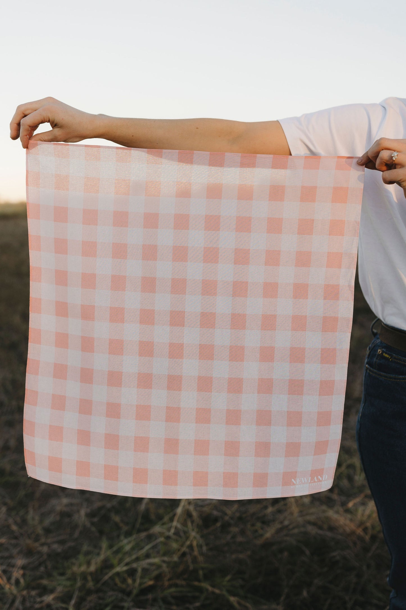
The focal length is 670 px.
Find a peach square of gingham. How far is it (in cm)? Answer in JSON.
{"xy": [189, 320], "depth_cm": 109.2}
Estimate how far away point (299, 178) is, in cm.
106.4
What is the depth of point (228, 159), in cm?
106.2
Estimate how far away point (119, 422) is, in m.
1.12
